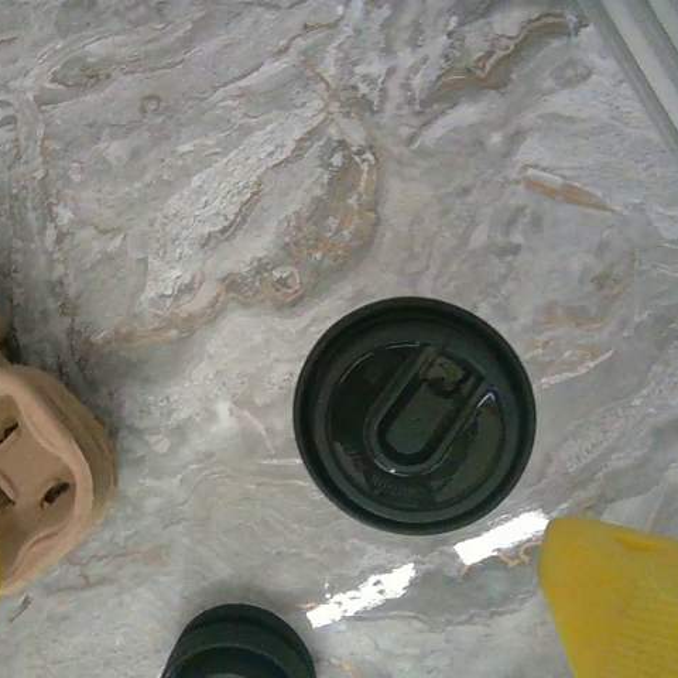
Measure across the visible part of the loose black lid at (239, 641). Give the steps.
Actual size ≈ 7.3 cm
Opposite edges: (177, 641), (302, 641)
Size in pixels = 302 - 177 = 125 px
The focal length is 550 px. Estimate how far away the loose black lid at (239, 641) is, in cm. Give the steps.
Depth = focal length × actual size / size in pixels = 550 × 7.3 / 125 = 32.1 cm
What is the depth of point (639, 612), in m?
0.071
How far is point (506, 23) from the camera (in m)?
0.300
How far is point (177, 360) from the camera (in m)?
0.337
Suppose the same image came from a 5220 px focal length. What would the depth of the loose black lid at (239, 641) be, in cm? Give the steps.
Depth = focal length × actual size / size in pixels = 5220 × 7.3 / 125 = 304.8 cm
